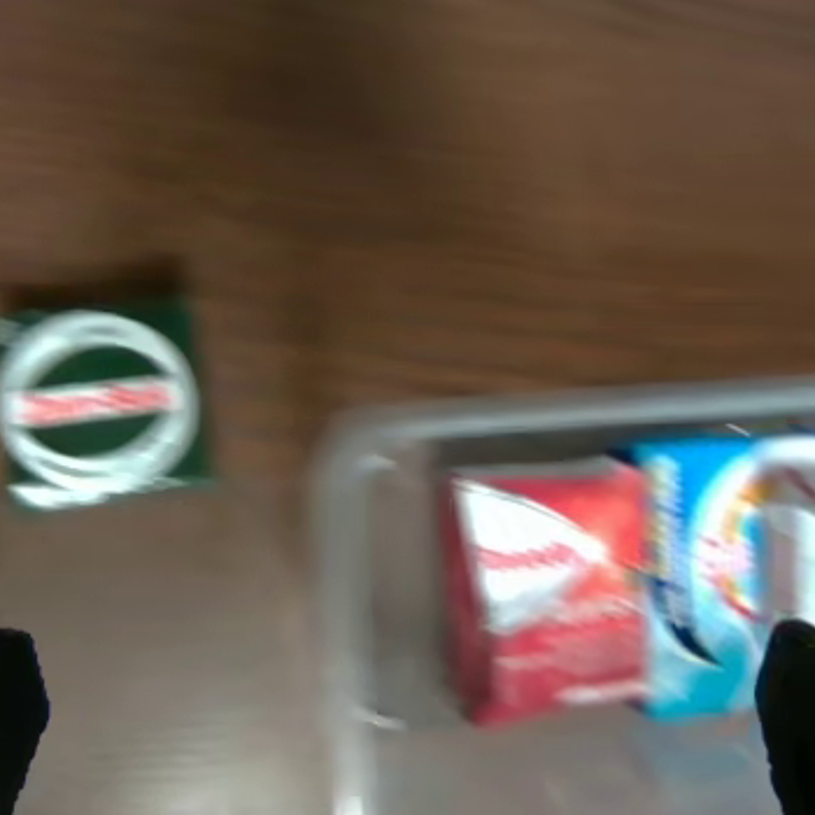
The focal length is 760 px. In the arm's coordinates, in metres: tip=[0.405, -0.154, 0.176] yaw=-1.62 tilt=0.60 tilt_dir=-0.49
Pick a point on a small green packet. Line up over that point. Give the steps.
Small green packet: pixel (94, 401)
Going straight down, the gripper lands at: (235, 529)
Gap right in the picture ~ -0.047 m
Gap up in the picture ~ 0.043 m
Picture right, in the arm's axes = (cos(yaw), sin(yaw)) = (cos(-1.62), sin(-1.62)) = (-0.049, -0.999)
Picture up, in the arm's axes = (-sin(yaw), cos(yaw)) = (0.999, -0.049)
Move = gap right * picture right + gap up * picture up = -0.047 * (-0.049, -0.999) + 0.043 * (0.999, -0.049) = (0.045, 0.045) m
New position = tip + move = (0.405, -0.154) + (0.045, 0.045) = (0.450, -0.109) m
Distance to move = sqrt(0.045**2 + 0.045**2) = 0.064 m
Lined up before the move (within 0.02 m)? 0.064 >= 0.02, so no
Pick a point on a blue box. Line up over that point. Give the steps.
Blue box: pixel (727, 562)
Going straight down, the gripper lands at: (235, 529)
Gap right in the picture ~ 0.175 m
Gap up in the picture ~ -0.010 m
Picture right, in the arm's axes = (cos(yaw), sin(yaw)) = (cos(-1.62), sin(-1.62)) = (-0.049, -0.999)
Picture up, in the arm's axes = (-sin(yaw), cos(yaw)) = (0.999, -0.049)
Move = gap right * picture right + gap up * picture up = 0.175 * (-0.049, -0.999) + (-0.010) * (0.999, -0.049) = (-0.019, -0.174) m
New position = tip + move = (0.405, -0.154) + (-0.019, -0.174) = (0.386, -0.328) m
Distance to move = sqrt((-0.019)**2 + (-0.174)**2) = 0.175 m
Lined up before the move (within 0.02 m)? 0.175 >= 0.02, so no
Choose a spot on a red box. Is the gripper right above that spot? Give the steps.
Red box: pixel (546, 587)
Going straight down, the gripper lands at: (235, 529)
Gap right in the picture ~ 0.094 m
Gap up in the picture ~ -0.014 m
Picture right, in the arm's axes = (cos(yaw), sin(yaw)) = (cos(-1.62), sin(-1.62)) = (-0.049, -0.999)
Picture up, in the arm's axes = (-sin(yaw), cos(yaw)) = (0.999, -0.049)
Move = gap right * picture right + gap up * picture up = 0.094 * (-0.049, -0.999) + (-0.014) * (0.999, -0.049) = (-0.019, -0.093) m
New position = tip + move = (0.405, -0.154) + (-0.019, -0.093) = (0.386, -0.247) m
Distance to move = sqrt((-0.019)**2 + (-0.093)**2) = 0.095 m
Lined up (within 0.02 m)? 0.095 >= 0.02, so no
